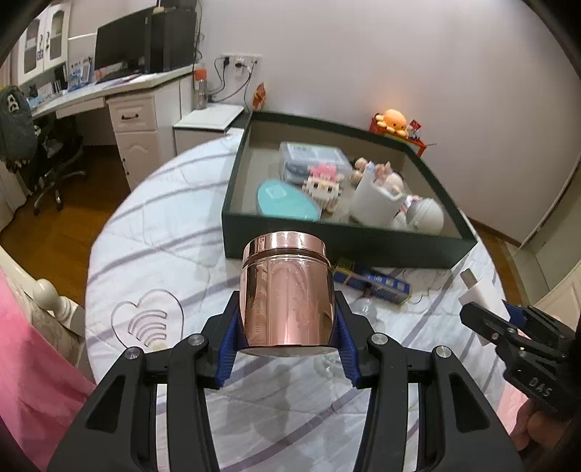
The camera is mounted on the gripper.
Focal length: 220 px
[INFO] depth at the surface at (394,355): 2.6in.
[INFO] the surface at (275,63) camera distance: 39.3in.
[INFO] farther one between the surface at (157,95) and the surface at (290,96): The surface at (290,96).
